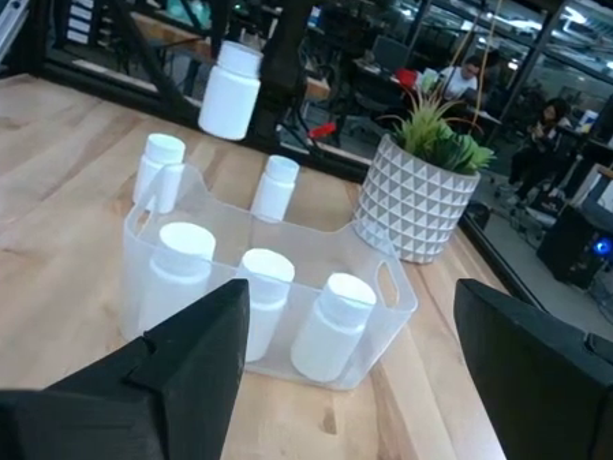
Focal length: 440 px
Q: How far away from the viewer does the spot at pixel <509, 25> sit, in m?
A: ~4.11m
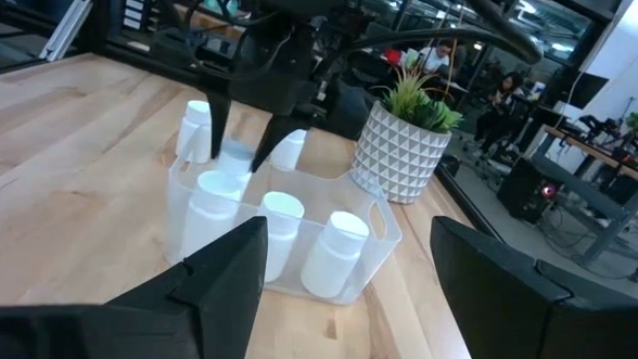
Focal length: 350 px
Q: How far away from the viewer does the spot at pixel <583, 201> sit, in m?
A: ~3.15m
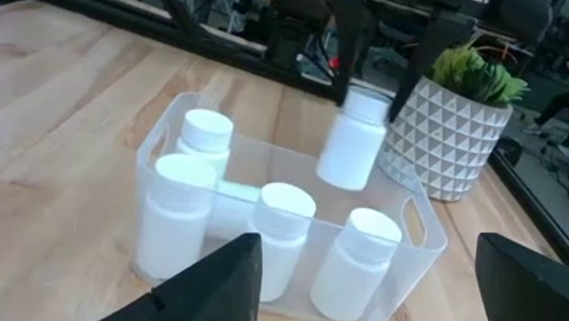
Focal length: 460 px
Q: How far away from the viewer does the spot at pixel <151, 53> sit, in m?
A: ~0.67m
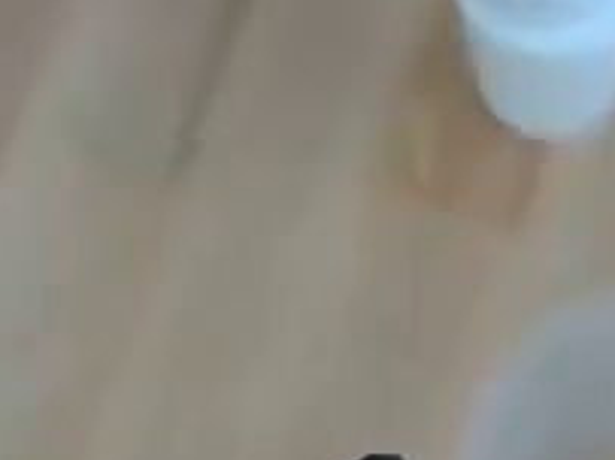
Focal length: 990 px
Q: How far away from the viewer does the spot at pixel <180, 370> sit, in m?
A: ~0.25m
